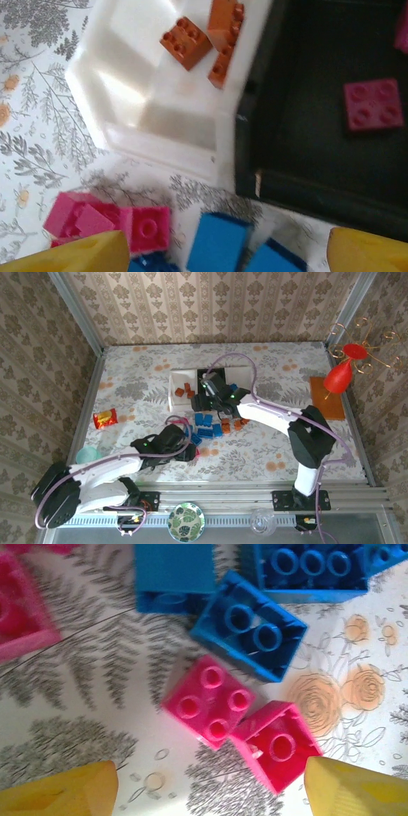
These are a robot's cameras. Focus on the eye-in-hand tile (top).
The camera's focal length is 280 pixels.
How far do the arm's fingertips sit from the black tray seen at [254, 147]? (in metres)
Roughly 0.072 metres.
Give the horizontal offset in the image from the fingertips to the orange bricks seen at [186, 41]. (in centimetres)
It comes to 3.2 centimetres to the left.
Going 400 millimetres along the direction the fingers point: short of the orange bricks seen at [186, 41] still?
No.
